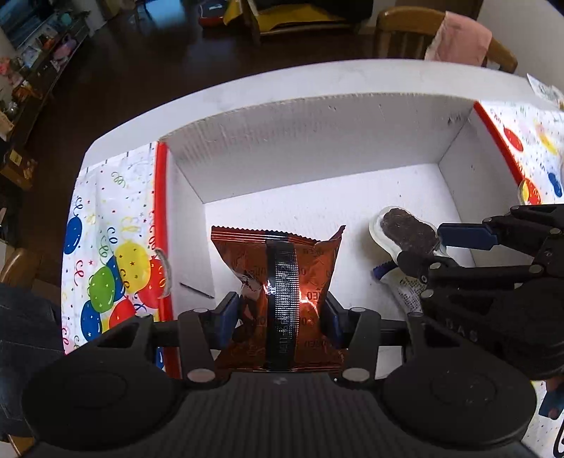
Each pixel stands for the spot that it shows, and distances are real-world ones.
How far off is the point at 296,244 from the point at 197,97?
0.307 m

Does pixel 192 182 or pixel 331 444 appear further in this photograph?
pixel 192 182

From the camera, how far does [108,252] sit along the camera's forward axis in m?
0.259

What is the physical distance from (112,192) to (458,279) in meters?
0.346

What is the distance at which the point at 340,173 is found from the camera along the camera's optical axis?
263 millimetres

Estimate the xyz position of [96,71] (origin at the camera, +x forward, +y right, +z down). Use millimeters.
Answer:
(1732, -1787, -1596)

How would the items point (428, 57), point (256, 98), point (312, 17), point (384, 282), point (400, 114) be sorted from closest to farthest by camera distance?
point (400, 114) < point (384, 282) < point (256, 98) < point (428, 57) < point (312, 17)

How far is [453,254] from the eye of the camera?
0.758ft

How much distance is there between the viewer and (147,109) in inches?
54.41

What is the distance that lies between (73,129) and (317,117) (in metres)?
2.151

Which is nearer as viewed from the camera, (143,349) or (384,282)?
(143,349)

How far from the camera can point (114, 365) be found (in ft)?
0.182

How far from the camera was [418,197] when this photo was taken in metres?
0.255

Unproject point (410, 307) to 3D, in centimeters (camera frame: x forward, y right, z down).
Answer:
(20.5, 11.5, 6.4)

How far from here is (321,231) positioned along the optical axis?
0.250 metres

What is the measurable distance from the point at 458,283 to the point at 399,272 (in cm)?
10.3

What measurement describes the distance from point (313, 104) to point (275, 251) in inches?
4.54

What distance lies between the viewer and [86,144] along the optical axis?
4.420ft

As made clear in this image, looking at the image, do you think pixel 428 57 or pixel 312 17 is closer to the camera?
pixel 428 57

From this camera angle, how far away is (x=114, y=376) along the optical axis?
0.051 meters

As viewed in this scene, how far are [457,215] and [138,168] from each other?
0.387 meters

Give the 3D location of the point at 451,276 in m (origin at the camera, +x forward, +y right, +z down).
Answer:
(0.115, 0.090, 0.021)

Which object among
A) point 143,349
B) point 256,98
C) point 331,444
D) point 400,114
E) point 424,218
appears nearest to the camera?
point 331,444
